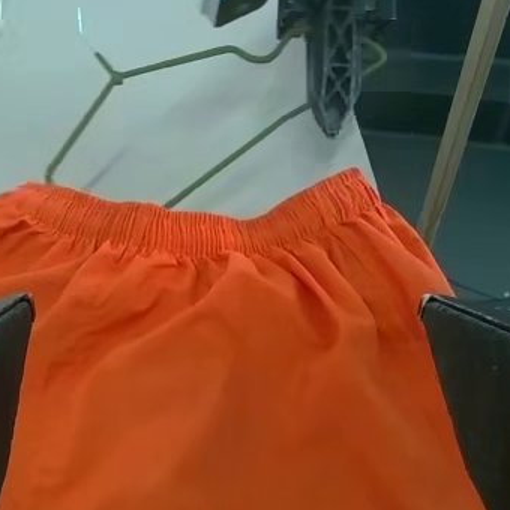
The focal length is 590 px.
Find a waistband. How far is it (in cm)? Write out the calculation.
Position in the image: (143, 227)
Edges: (33, 223), (379, 208)
Size in pixels = √((379 - 33)² + (223 - 208)²) = 346 px
Physical size ≈ 19.1 cm
Distance from the camera = focal length × physical size / size in pixels = 590 × 19.1 / 346 = 32.6 cm
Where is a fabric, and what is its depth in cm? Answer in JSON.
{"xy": [236, 440], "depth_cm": 25.5}
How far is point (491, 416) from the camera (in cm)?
8.4
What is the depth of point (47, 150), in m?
0.421
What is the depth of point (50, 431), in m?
0.265
